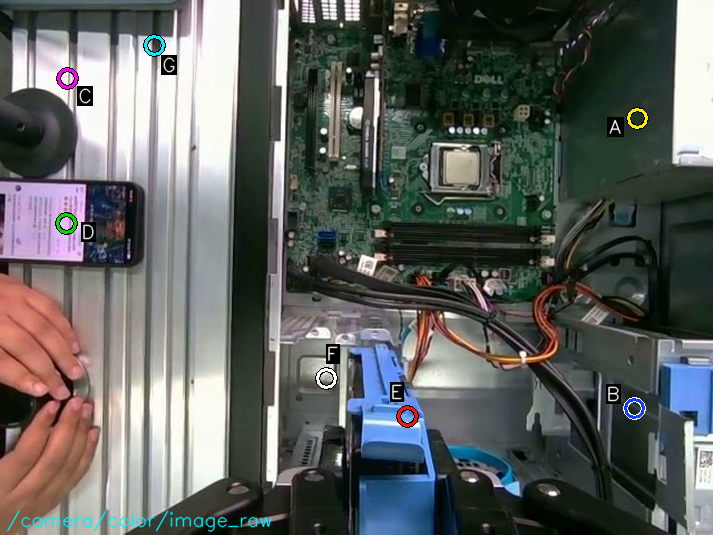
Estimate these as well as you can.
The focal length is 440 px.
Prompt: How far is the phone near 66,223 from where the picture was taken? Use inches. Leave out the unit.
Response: 15.9

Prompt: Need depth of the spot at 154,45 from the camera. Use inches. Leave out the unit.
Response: 16.4

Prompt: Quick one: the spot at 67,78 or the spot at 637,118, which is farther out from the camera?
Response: spot at 67,78

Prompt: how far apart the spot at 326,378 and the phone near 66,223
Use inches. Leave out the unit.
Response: 11.1

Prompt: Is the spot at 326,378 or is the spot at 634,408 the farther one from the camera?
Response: spot at 326,378

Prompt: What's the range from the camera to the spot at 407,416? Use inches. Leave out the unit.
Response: 5.1

